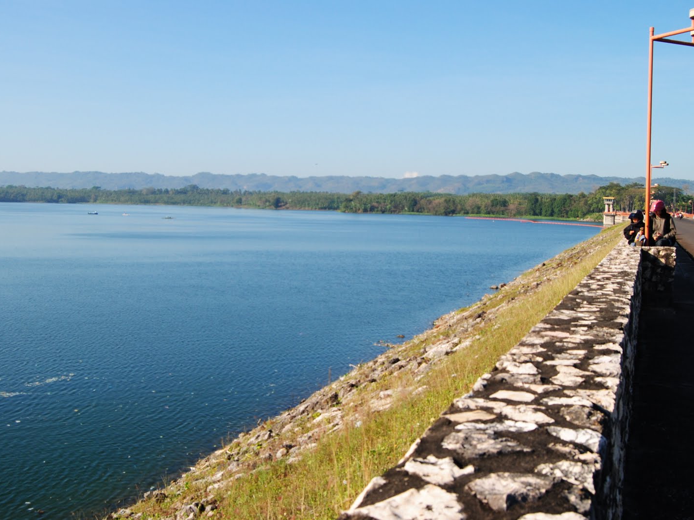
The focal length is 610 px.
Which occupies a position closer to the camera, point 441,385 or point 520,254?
point 441,385

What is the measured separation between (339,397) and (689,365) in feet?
27.2

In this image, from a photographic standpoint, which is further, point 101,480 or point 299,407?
point 299,407

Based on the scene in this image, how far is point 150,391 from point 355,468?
13711 mm

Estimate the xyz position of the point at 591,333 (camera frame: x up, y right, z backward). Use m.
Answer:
(-0.71, 2.37, -5.93)

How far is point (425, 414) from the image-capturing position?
7.73 meters

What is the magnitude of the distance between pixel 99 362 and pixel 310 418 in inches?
444

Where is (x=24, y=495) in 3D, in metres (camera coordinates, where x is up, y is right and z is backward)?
(-4.82, -6.59, -12.50)

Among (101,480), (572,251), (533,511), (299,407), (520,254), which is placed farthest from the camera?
(520,254)

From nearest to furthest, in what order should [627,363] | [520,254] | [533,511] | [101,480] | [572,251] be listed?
[533,511] → [627,363] → [101,480] → [572,251] → [520,254]

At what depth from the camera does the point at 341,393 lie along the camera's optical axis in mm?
15078

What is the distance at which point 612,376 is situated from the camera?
442 cm

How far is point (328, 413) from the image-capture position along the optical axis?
40.2ft

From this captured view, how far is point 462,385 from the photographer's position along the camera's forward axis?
830 centimetres

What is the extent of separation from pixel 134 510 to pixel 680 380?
8.97 metres

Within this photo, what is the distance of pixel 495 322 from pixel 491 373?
1146 cm

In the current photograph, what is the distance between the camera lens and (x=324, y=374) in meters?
20.5

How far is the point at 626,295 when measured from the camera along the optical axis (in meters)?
8.29

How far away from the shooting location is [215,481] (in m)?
10.7

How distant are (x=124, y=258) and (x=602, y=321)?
56.8 m

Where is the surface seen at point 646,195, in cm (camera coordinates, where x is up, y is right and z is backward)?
(197, 922, -1884)

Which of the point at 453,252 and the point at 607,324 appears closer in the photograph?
the point at 607,324

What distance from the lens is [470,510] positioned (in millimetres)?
2587
